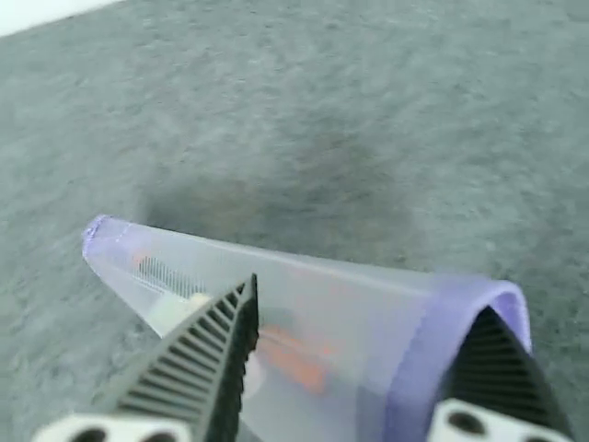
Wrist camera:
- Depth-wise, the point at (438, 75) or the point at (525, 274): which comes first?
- The point at (525, 274).
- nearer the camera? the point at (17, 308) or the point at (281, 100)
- The point at (17, 308).
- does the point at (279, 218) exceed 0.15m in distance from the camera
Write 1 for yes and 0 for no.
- 1
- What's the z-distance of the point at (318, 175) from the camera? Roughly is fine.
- 0.33m.
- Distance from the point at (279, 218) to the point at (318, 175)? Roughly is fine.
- 0.05m.
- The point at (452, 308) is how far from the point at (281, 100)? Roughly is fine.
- 0.28m.
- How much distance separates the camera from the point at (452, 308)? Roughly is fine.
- 0.10m.
